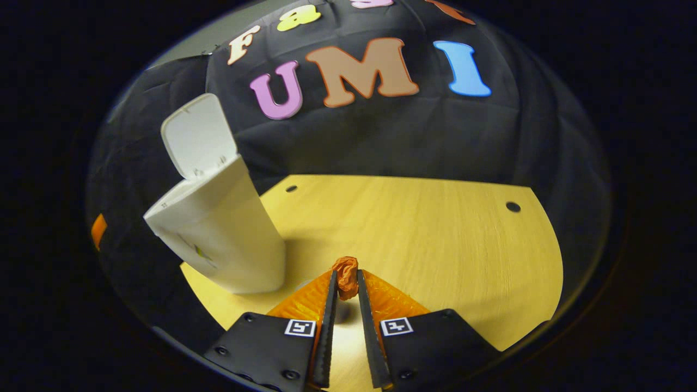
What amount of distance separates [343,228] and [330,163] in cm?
44.3

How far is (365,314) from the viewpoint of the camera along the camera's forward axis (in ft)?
0.273

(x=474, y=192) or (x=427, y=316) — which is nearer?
(x=427, y=316)

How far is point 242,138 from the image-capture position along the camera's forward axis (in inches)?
32.38

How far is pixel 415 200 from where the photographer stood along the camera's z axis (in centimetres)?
53.6

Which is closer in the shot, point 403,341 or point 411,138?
point 403,341

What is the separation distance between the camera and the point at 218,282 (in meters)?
0.289

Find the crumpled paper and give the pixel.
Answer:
(347,276)

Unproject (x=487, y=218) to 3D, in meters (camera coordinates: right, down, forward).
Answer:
(0.403, 0.015, 0.382)

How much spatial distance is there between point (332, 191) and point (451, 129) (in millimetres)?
546

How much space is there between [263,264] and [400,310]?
0.299 m

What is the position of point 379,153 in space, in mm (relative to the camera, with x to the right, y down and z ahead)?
(154, -285, 695)

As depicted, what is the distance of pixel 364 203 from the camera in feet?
1.902

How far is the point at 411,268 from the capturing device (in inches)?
13.28

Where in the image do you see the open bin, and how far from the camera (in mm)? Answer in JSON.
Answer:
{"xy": [218, 234], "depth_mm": 221}

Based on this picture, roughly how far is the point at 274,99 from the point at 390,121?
1.741 ft

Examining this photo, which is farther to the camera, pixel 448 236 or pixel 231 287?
pixel 448 236

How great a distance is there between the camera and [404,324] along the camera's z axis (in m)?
0.065

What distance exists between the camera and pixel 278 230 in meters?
0.556
